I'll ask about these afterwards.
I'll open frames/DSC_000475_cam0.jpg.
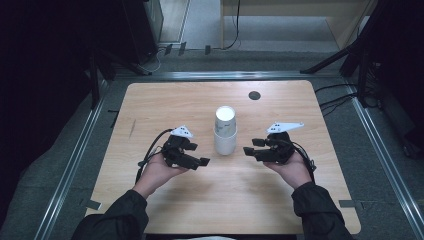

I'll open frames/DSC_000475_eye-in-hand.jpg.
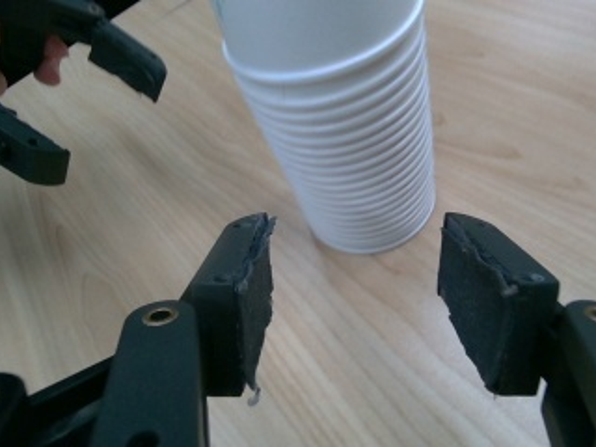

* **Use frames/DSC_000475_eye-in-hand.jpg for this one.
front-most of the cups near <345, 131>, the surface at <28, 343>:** cups near <345, 131>
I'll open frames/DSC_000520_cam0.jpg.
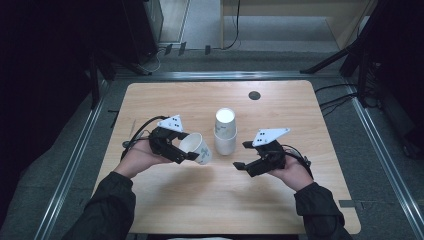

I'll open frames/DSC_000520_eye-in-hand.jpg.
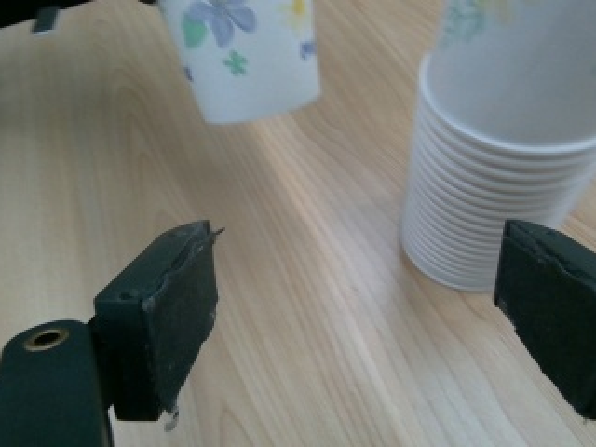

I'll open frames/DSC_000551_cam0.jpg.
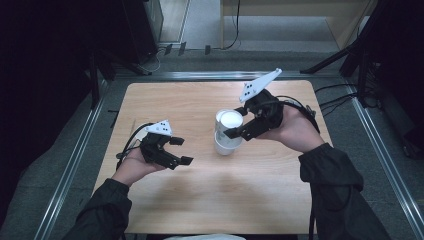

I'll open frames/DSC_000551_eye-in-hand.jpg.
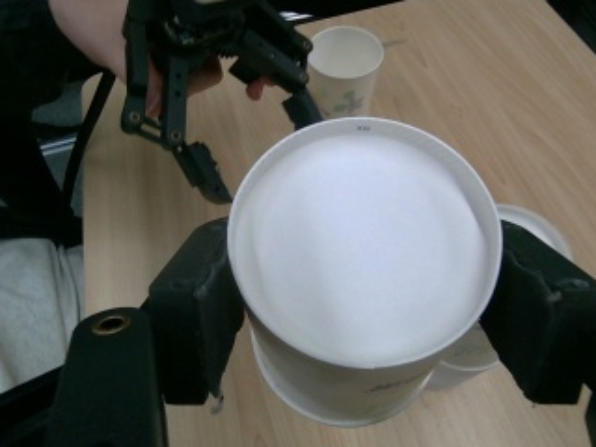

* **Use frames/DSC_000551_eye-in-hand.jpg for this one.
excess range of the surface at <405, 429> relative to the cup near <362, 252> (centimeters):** 21.4
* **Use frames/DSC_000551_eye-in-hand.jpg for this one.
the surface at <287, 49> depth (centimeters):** 27.0
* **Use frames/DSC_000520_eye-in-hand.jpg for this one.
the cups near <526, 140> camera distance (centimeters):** 12.1
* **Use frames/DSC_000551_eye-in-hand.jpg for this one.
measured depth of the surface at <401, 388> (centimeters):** 8.3
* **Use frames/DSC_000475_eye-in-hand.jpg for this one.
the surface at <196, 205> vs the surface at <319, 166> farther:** surface at <196, 205>
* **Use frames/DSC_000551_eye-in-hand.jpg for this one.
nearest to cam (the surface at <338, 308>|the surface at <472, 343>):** surface at <338, 308>
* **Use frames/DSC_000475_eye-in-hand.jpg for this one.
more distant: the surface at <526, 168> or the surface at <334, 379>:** surface at <526, 168>
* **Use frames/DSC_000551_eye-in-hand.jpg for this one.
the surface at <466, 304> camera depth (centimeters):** 7.5
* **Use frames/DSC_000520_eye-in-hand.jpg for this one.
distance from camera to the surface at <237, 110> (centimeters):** 16.3
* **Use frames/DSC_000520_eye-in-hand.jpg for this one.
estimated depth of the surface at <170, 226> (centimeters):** 25.2
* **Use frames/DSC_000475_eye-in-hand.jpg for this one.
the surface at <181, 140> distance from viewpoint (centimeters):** 31.1
